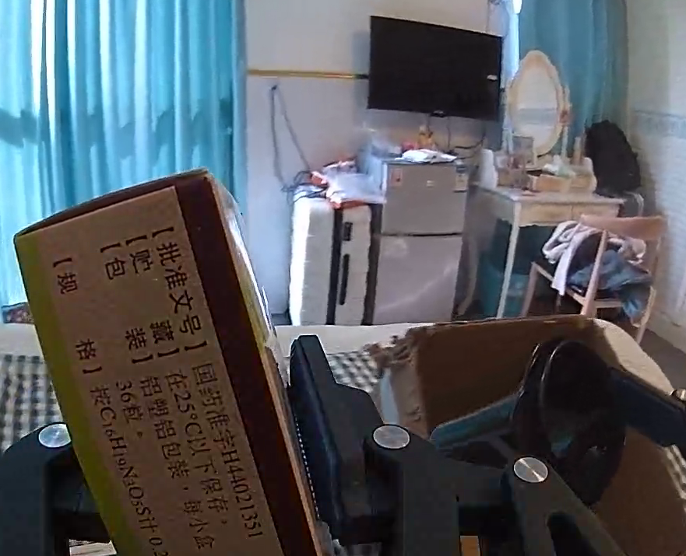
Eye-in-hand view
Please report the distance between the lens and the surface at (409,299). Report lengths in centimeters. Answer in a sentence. In this image, the depth of the surface at (409,299) is roughly 213.1 cm.
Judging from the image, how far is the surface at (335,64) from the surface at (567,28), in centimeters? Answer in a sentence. A straight line from the surface at (335,64) to the surface at (567,28) would be 140.5 cm long.
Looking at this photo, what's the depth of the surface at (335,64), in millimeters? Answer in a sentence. The estimated depth of the surface at (335,64) from the camera is 2054 mm.
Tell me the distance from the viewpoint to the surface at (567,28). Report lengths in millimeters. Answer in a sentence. The surface at (567,28) has a depth from the camera of 2229 mm.
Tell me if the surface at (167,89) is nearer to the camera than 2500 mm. yes
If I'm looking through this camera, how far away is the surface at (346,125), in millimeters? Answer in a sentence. The estimated depth of the surface at (346,125) from the camera is 2162 mm.
